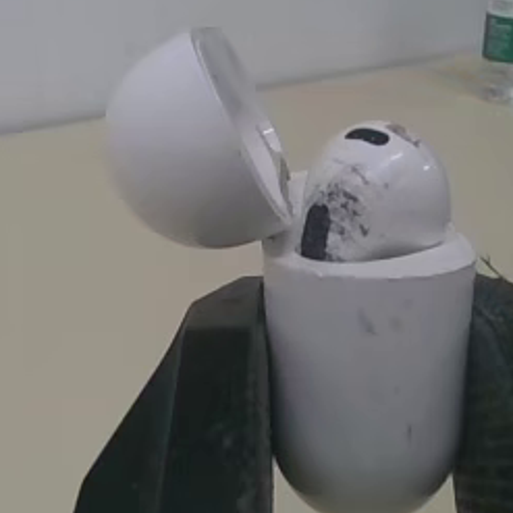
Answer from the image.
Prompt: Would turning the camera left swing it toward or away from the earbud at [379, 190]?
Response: away from

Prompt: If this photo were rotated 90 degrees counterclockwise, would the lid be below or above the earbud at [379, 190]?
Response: below

